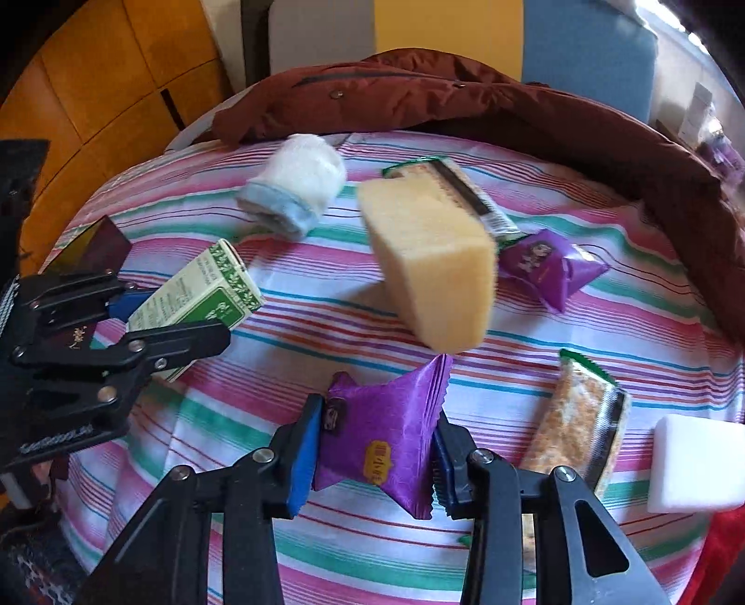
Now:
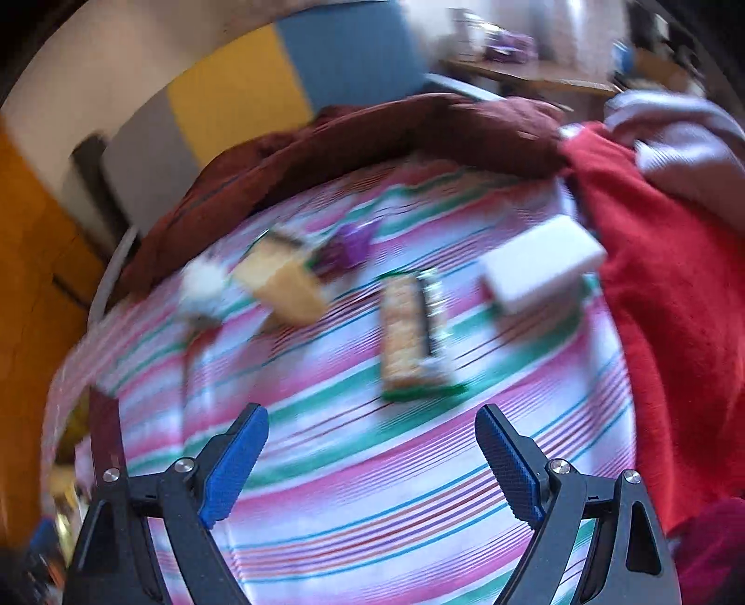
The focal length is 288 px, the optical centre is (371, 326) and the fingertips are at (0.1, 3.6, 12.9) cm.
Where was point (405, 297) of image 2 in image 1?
[584, 418]
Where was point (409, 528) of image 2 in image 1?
out of view
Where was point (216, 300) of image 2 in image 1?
[302, 205]
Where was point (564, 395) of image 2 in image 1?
out of view
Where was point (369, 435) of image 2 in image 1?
[413, 572]
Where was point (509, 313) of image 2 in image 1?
[653, 511]
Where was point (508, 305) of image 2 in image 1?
[661, 505]
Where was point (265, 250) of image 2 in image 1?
[420, 184]
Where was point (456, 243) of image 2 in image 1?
[649, 363]
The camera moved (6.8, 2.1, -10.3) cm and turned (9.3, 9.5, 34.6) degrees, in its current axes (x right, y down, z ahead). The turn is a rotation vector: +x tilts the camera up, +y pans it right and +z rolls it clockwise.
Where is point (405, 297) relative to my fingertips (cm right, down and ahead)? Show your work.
Match in image 1: (584, 418)
Lens distortion: too large to triangulate
Depth ≈ 21.3 cm
Right of the camera = (x - centre x) × depth / focal length = (405 - 371) × 21.3 / 288 = 2.5 cm
Down from the camera = (y - centre y) × depth / focal length = (297 - 326) × 21.3 / 288 = -2.1 cm
Offset = (right, down, depth) - fingertips = (2.5, -2.1, 21.3) - (0.1, 3.6, 12.9) = (2.4, -5.7, 8.4) cm
Is that point where the fingertips would close? no
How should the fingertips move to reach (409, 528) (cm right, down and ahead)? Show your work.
Match in image 1: out of view, so can't triangulate
Depth ≈ 14.4 cm
Right of the camera ≈ 2.3 cm
Down from the camera ≈ 12.5 cm
Offset = (right, down, depth) - fingertips = (2.3, 12.5, 14.4) - (0.1, 3.6, 12.9) = (2.2, 8.9, 1.5) cm
Is that point where the fingertips would close? no
